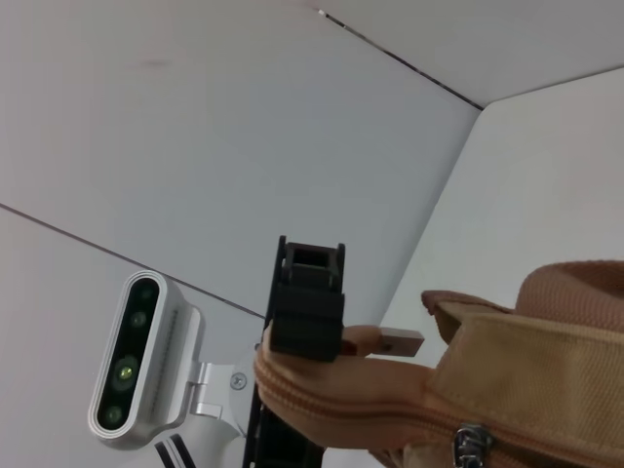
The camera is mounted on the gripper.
Query: How far does point (x=536, y=134) lie from the point of view of this shot (inches)?
Result: The camera depth at point (x=536, y=134) is 26.8 inches.
Query: How far back from the lens is point (x=516, y=286) (inches)?
Result: The z-distance from the camera to point (x=516, y=286) is 23.1 inches.
Query: Point (x=448, y=123) or point (x=584, y=110), farther from camera?
Result: In terms of distance to the camera, between point (x=448, y=123) and point (x=584, y=110) the larger belongs to point (x=448, y=123).
Query: Range to point (x=448, y=176) (inches)?
Result: Relative to the camera, point (x=448, y=176) sits at a depth of 33.8 inches.
Query: Which is the more distant of point (x=458, y=95) and point (x=108, y=45)?
Result: Comparing point (x=458, y=95) with point (x=108, y=45), the object at greater depth is point (x=458, y=95).
Query: How far off is point (x=516, y=286) from point (x=108, y=45) (inches)?
Result: The straight-line distance between point (x=108, y=45) and point (x=516, y=286) is 21.7 inches.
